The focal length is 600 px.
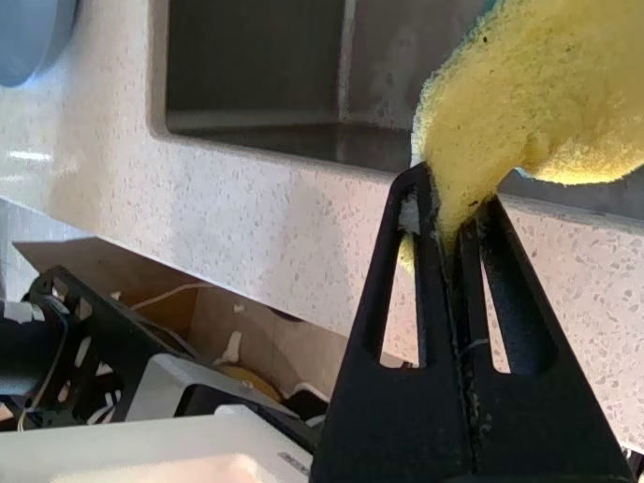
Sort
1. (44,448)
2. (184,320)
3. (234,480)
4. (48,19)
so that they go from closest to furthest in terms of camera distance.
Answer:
(44,448) → (234,480) → (48,19) → (184,320)

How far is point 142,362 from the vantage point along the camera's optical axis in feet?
1.810

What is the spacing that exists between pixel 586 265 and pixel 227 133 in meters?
0.330

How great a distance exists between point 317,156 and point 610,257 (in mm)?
211

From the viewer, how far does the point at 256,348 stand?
5.991 ft

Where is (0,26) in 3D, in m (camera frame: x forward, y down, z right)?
(0.607, -0.209, -0.310)

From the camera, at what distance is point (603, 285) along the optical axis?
0.859 ft

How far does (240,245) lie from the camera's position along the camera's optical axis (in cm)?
43.0

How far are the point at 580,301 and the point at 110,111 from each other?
0.414 meters

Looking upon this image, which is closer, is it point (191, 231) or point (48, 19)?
point (191, 231)

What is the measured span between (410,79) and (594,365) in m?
0.373

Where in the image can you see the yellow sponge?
(556,63)

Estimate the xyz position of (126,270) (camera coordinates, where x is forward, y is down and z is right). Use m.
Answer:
(1.802, 0.079, -0.553)

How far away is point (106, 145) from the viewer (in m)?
0.535

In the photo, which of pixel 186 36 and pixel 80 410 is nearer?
pixel 186 36

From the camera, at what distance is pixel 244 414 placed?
47.6cm

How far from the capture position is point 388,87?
589 millimetres

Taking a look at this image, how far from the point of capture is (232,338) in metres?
1.870
